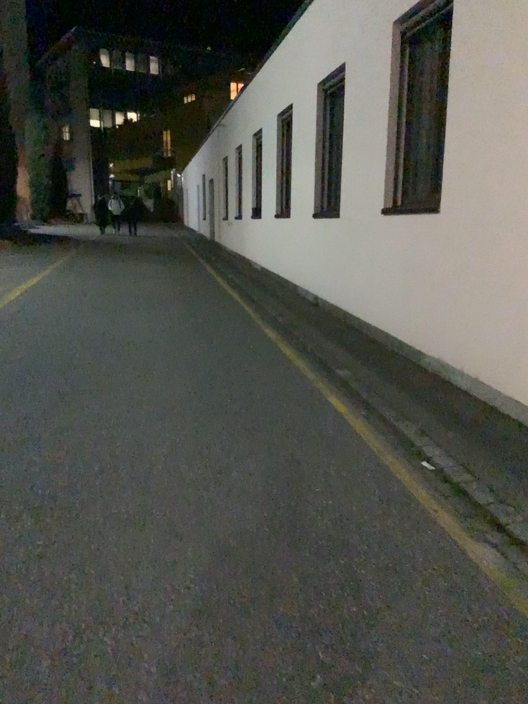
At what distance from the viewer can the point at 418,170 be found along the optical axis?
4.99m

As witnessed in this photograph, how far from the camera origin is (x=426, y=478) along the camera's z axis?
10.4 feet

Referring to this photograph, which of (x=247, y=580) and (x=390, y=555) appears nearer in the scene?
(x=247, y=580)

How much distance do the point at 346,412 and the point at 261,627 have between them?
2.25m

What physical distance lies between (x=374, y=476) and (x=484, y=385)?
145cm

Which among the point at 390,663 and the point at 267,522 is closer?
the point at 390,663

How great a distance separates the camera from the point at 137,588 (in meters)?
2.17

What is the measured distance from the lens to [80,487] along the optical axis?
9.53ft

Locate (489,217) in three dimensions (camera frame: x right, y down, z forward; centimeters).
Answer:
(154, -86, 400)

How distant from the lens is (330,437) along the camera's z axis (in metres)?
3.69

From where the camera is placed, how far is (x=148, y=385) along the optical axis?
4527 millimetres

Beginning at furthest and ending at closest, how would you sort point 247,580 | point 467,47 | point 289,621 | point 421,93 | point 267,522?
point 421,93 > point 467,47 > point 267,522 > point 247,580 > point 289,621

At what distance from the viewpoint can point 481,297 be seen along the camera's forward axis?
4.13 meters

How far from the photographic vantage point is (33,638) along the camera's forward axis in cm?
191

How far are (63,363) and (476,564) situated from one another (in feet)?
12.2

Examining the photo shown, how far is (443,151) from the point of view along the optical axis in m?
4.57

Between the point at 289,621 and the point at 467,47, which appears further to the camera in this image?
the point at 467,47

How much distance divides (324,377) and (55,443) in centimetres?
229

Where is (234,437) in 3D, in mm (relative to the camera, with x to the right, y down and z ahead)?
(-180, 575, 3629)

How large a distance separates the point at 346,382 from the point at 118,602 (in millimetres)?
2987

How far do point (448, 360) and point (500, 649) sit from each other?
292 cm

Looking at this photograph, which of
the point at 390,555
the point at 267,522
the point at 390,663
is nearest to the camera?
the point at 390,663

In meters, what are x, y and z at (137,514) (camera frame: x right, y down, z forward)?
(-0.57, 0.77, 2.68)
